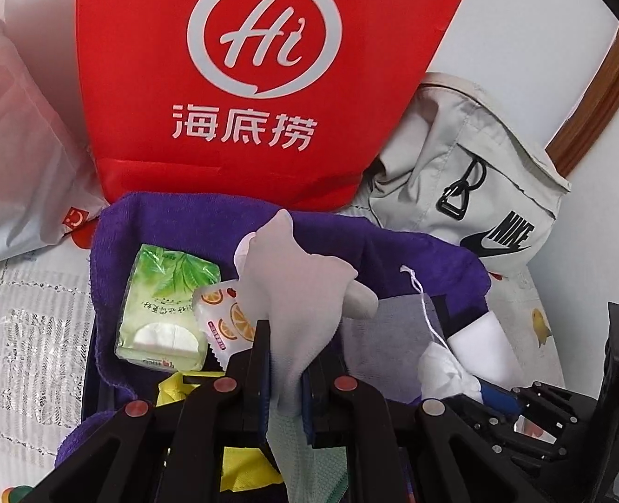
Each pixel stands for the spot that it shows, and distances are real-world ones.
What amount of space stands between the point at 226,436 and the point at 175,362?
0.311 ft

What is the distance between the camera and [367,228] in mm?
233

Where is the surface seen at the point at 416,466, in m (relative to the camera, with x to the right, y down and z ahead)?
(0.028, 0.053, 0.053)

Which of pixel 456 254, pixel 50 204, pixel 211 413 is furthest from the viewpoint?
pixel 456 254

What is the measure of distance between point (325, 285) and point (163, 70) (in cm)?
14.6

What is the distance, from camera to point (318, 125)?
182 millimetres

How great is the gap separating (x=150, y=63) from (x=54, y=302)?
174 mm

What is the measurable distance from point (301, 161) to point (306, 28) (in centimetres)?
10.2

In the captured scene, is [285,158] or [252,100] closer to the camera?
[252,100]

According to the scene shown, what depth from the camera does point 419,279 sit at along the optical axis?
0.863ft

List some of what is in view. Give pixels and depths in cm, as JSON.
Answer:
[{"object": "red non-woven bag", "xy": [250, 63], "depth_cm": 13.4}, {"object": "purple towel", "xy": [176, 222], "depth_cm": 18.2}, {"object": "green tissue pack", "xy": [161, 305], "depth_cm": 14.9}, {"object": "orange-print sachet", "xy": [227, 314], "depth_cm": 16.7}, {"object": "grey-white work glove", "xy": [292, 286], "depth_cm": 10.6}]

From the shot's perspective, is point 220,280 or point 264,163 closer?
point 220,280

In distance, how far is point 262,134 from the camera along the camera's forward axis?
17.9 cm

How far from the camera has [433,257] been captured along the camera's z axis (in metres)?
0.264

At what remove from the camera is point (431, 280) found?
266 millimetres

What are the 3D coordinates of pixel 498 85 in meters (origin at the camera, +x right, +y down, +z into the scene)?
(0.282, -0.239, 0.296)

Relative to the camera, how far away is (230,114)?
16.1cm

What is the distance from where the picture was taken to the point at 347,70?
0.490 ft
